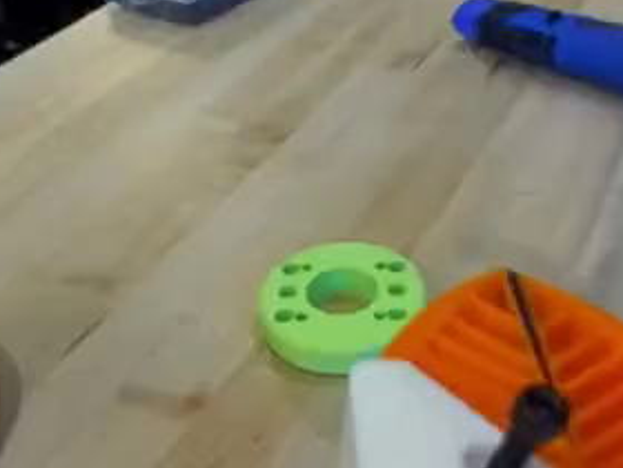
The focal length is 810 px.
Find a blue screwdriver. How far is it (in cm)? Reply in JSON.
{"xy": [579, 47], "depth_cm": 60.2}
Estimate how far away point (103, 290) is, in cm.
47.2
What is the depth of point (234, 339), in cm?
43.0
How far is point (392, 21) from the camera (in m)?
0.75
